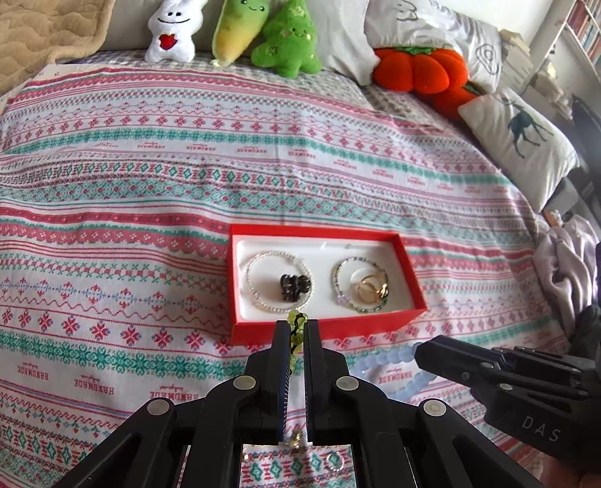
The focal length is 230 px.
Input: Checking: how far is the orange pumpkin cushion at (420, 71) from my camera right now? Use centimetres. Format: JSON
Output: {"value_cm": 62.9}
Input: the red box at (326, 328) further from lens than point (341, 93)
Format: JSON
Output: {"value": false}
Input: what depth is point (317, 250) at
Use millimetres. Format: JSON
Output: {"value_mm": 275}
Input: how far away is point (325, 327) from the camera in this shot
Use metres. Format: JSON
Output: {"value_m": 0.225}
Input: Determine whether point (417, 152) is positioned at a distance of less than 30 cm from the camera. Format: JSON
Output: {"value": false}
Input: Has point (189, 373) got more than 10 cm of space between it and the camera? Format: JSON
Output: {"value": true}
